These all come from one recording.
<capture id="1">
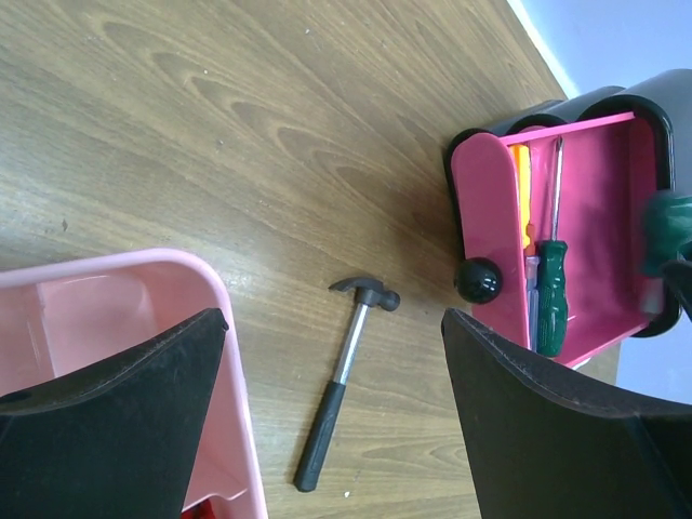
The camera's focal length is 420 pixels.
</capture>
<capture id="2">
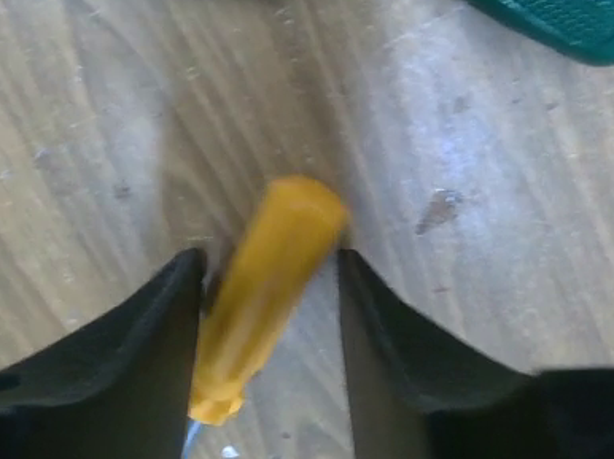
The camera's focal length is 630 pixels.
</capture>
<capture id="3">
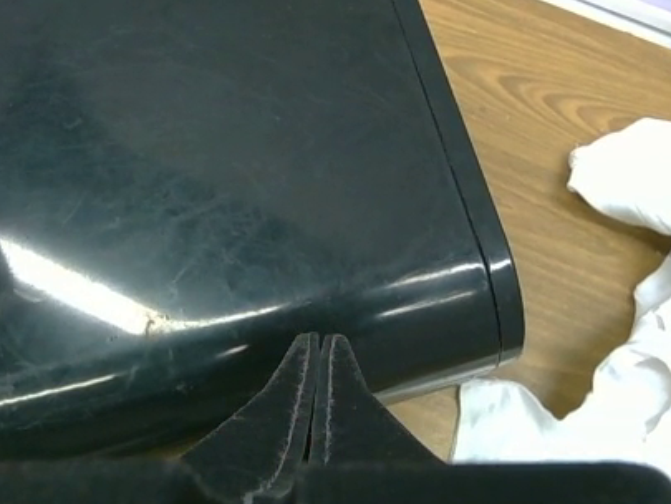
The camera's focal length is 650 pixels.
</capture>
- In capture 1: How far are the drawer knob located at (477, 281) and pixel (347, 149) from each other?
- 149mm
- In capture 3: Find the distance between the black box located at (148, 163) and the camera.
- 196mm
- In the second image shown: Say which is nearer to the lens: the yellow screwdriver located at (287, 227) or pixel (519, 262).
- The yellow screwdriver located at (287, 227)
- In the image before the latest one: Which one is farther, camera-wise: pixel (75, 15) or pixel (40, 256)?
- Pixel (40, 256)
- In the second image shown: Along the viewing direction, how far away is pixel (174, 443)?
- 113mm
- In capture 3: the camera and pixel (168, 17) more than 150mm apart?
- Yes
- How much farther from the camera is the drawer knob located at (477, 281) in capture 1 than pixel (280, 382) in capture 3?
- 147mm
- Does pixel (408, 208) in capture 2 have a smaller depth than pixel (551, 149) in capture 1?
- Yes
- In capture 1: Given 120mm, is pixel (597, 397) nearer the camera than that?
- Yes
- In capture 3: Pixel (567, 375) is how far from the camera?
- 353mm
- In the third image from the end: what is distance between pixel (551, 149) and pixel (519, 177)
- 51mm
